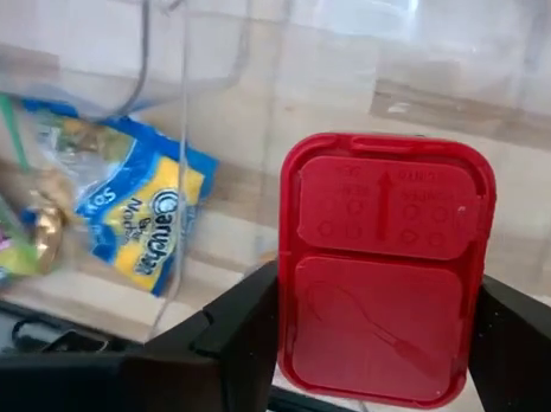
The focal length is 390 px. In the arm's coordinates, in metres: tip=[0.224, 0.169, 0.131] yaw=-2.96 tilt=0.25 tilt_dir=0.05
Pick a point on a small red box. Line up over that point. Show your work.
Small red box: at (385, 214)
Where the gripper would land: (371, 279)
Error right in the picture ≈ 0.005 m
Error up in the picture ≈ 0.026 m
Picture right, in the arm's axes = (cos(yaw), sin(yaw)) = (cos(-2.96), sin(-2.96)) = (-0.984, -0.181)
Picture up, in the arm's axes = (-sin(yaw), cos(yaw)) = (0.181, -0.984)
Move = error right × picture right + error up × picture up = 0.005 × (-0.984, -0.181) + 0.026 × (0.181, -0.984) = (0.000, -0.026) m
New position = tip + move = (0.224, 0.169) + (0.000, -0.026) = (0.224, 0.143) m
Length of the move = √(0.000² + (-0.026)²) = 0.026 m
Lined up before the move (within 0.02 m)? 0.026 ≥ 0.02, so no
